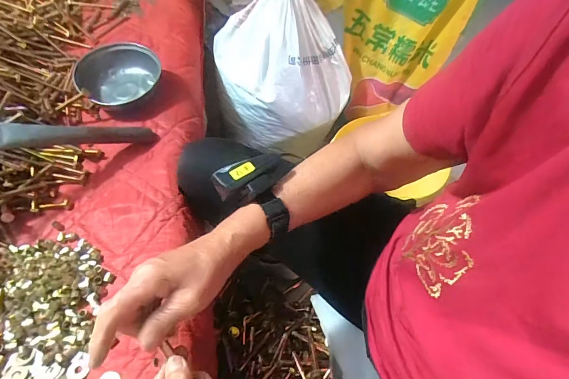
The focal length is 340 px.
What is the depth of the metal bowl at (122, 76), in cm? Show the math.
Edge pixels: (72, 75), (161, 75)
Actual size ≈ 15.7 cm
Size in pixels = 161 − 72 = 89 px
Depth = focal length × actual size / size in pixels = 340 × 15.7 / 89 = 60.0 cm
